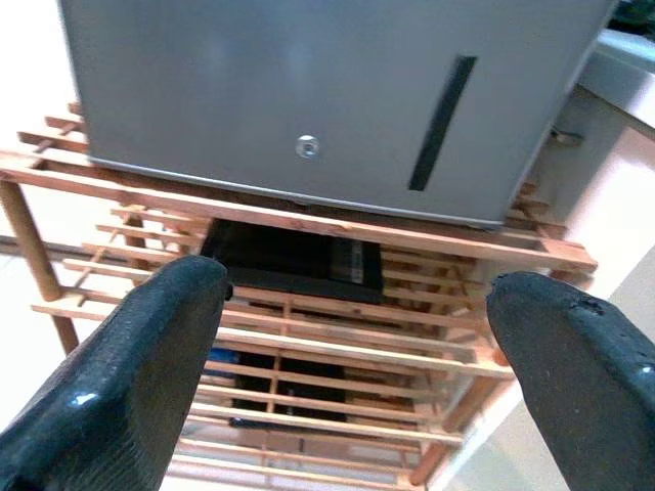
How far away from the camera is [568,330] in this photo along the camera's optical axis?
0.237ft

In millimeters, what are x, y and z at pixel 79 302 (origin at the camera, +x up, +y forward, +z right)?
(-72, 487, -293)

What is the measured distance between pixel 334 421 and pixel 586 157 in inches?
18.88

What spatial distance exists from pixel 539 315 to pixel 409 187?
0.271 meters

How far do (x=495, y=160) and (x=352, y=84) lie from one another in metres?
0.128

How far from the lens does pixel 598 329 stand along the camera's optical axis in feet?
0.222

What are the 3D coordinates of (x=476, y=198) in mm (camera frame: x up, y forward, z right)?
(35, 350, 125)

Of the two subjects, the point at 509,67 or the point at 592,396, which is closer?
the point at 592,396

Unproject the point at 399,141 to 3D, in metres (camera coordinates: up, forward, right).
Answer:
(0.077, 0.323, 0.056)

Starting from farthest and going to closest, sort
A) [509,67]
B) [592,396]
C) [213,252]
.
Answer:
[213,252] → [509,67] → [592,396]

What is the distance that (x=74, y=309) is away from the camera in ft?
1.544

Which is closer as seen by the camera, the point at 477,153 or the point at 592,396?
the point at 592,396

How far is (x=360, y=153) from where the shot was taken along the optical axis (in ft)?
1.085

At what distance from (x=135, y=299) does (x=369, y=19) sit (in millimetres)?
266

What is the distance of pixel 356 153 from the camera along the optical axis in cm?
33.1

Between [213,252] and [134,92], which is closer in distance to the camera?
[134,92]

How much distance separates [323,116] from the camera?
316mm

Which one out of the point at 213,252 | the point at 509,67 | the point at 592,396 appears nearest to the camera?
the point at 592,396

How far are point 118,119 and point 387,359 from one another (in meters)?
0.357

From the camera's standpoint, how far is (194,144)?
339 millimetres

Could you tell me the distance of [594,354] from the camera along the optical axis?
0.066 m

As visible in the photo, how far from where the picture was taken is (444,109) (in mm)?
306
